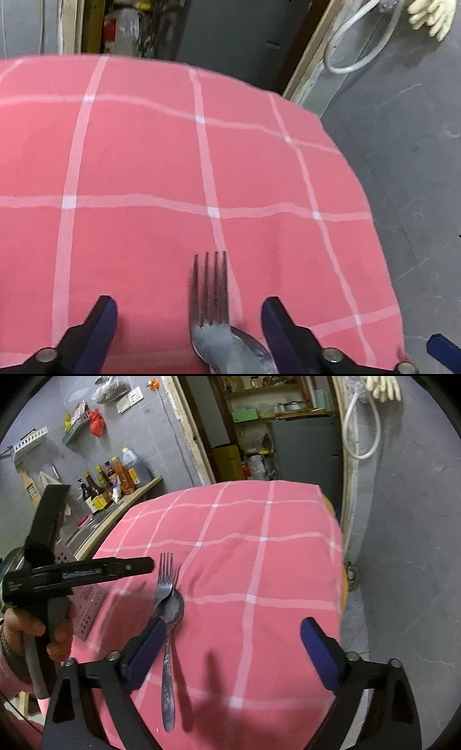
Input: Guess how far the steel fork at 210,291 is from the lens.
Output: 158 millimeters
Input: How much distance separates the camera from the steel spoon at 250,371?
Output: 132 millimeters
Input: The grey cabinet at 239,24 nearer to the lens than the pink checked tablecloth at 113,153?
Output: nope
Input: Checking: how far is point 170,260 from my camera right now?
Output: 165 millimeters
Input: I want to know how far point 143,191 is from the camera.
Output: 186 millimeters
